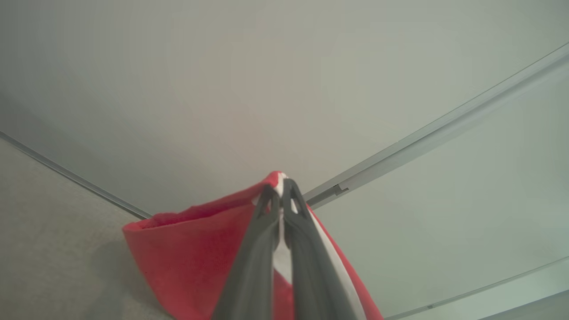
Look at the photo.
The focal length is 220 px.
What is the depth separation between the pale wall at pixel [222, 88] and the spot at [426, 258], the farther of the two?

About 16.0 in

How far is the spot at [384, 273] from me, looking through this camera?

About 32.1 in

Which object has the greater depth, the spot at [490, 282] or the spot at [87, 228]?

The spot at [490, 282]

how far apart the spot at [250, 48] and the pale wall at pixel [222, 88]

About 3.1 in

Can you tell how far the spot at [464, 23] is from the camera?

About 13.0 in

